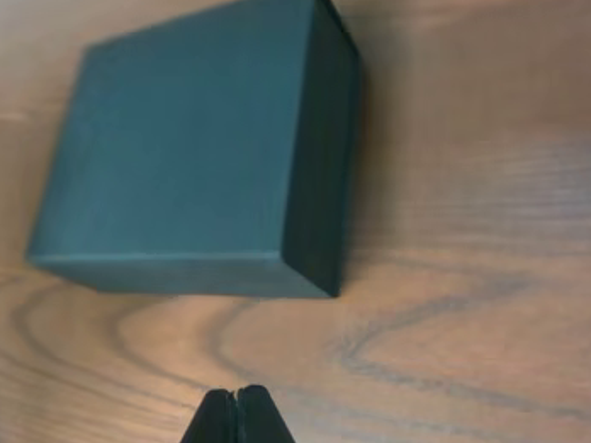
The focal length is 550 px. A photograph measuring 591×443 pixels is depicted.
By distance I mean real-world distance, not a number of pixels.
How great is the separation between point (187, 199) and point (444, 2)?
22.3 centimetres

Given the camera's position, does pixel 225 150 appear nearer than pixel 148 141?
Yes

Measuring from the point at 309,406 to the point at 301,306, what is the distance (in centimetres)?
6.1

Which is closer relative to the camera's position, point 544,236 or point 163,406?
point 544,236

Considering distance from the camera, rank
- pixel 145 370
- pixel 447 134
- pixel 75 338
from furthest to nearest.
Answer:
pixel 75 338, pixel 145 370, pixel 447 134

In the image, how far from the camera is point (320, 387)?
328 millimetres

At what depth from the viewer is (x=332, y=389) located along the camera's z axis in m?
0.325

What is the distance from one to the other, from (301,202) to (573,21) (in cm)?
19.6

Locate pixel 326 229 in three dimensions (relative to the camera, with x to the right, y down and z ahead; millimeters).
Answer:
(17, 5, 332)

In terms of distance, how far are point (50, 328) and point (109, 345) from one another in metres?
0.074

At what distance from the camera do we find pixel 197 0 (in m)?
0.509

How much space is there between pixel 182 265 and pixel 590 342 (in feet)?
0.685

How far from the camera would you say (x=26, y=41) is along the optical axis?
633 millimetres

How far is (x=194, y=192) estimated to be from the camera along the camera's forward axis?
1.030 ft

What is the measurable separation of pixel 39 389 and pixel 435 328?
12.32 inches

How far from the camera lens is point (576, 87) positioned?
1.078 ft

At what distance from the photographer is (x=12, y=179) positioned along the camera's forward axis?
54.4 centimetres

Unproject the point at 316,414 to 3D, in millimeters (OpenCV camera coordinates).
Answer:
(11, 113, 323)

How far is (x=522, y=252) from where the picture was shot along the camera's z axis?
0.308m

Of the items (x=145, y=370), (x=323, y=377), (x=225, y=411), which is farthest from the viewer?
(x=145, y=370)

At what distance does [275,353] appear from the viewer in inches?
13.67

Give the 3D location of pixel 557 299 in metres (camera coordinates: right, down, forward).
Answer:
(0.130, 0.039, 0.293)
